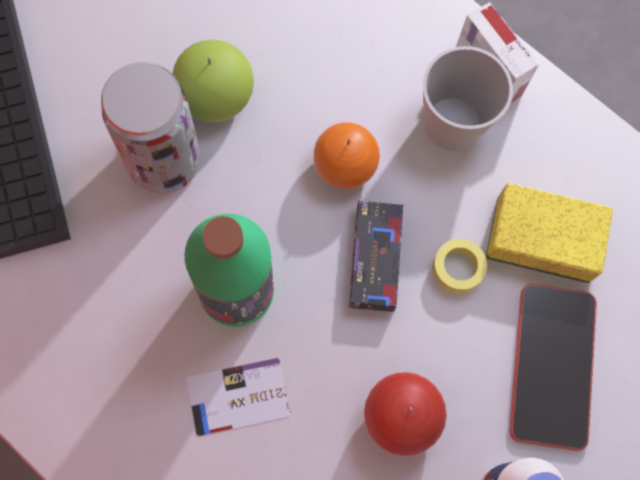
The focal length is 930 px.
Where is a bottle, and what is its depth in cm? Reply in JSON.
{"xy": [231, 269], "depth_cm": 71.4}
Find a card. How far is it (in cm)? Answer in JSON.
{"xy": [238, 396], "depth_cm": 83.3}
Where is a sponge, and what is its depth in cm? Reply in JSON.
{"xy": [549, 233], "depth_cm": 84.6}
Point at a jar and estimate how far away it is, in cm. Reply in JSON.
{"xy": [151, 126], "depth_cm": 75.2}
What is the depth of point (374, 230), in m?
0.86
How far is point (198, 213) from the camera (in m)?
0.88
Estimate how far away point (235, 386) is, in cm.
83.6
